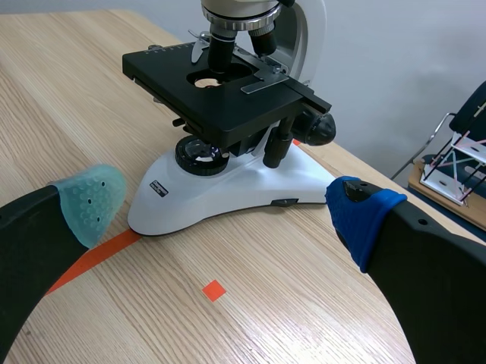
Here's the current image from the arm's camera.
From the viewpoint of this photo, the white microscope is 27.4 cm away.
